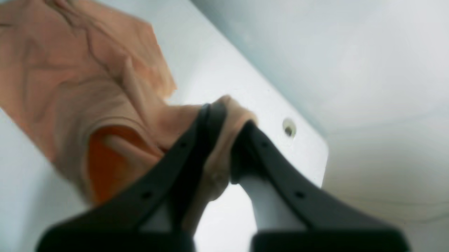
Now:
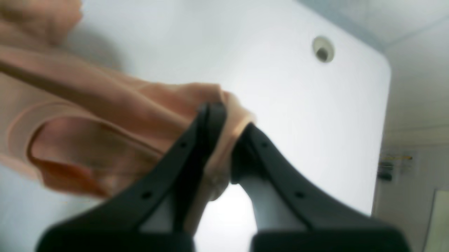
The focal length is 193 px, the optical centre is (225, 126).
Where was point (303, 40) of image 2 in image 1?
[278, 118]
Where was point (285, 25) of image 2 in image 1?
[268, 104]
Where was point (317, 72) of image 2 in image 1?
[283, 143]
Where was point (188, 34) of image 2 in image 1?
[202, 94]
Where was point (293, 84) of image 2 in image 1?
hidden
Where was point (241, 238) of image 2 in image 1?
out of view
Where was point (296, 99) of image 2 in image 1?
hidden
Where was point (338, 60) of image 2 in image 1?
[298, 137]
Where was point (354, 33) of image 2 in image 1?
[309, 121]
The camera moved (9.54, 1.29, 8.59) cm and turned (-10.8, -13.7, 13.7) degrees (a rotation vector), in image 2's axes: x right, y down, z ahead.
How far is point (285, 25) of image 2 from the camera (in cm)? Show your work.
Same point in image 1: (268, 104)
Lens distortion: small
With the camera's turn undone = (268, 104) rotated by (10.8, 13.7, -13.7) degrees = (311, 45)
Shift in x = 311 − 285 = 26 px
Pixels from centre = 311 − 225 = 86 px
Depth = (focal length × move right − pixels from centre × move ahead) / shift = (193 × 9.54 − 86 × 8.59) / 26 = (1841.22 − 738.74) / 26 = 1102.48 / 26 = 42.4 cm
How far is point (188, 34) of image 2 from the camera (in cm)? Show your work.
Same point in image 1: (202, 94)
Lens distortion: small
With the camera's turn undone = (202, 94) rotated by (10.8, 13.7, -13.7) degrees = (236, 57)
Shift in x = 236 − 188 = 48 px
Pixels from centre = 236 − 225 = 11 px
Depth = (focal length × move right − pixels from centre × move ahead) / shift = (193 × 9.54 − 11 × 8.59) / 48 = (1841.22 − 94.49) / 48 = 1746.73 / 48 = 36.4 cm
